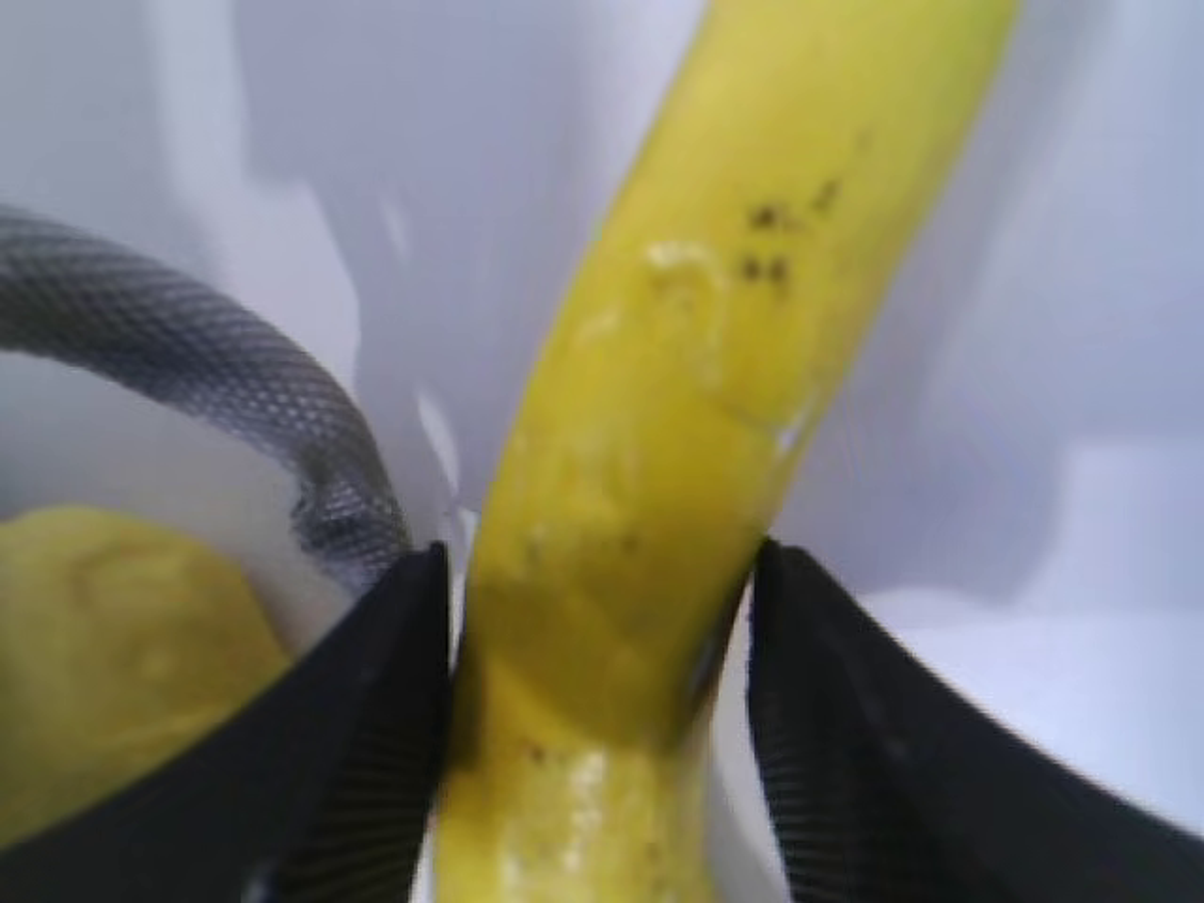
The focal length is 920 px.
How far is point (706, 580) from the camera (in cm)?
10.2
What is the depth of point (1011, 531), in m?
0.127
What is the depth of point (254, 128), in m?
0.162
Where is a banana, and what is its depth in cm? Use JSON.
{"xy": [776, 198], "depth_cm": 9.4}
